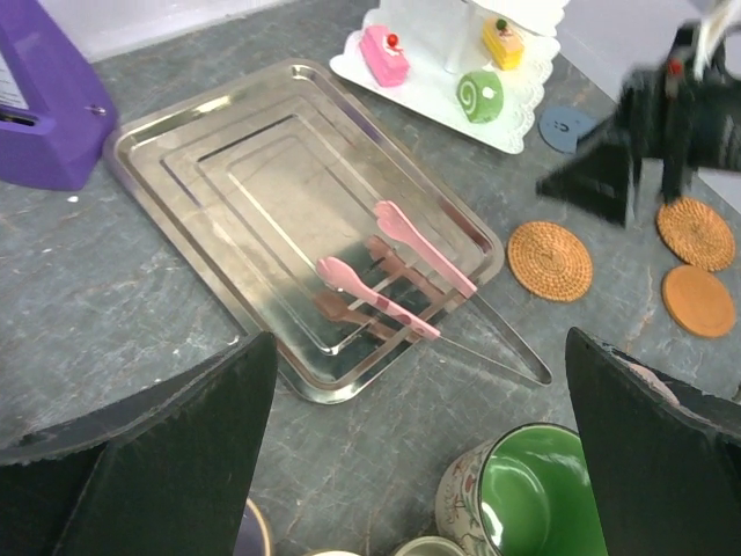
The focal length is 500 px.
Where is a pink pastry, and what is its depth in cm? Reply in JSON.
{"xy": [382, 51], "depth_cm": 57.8}
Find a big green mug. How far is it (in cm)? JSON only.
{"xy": [514, 498], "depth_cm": 41.1}
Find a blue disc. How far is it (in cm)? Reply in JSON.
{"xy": [566, 122], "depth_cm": 66.1}
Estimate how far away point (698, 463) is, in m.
0.077
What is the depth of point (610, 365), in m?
0.113
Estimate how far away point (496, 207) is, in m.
0.565
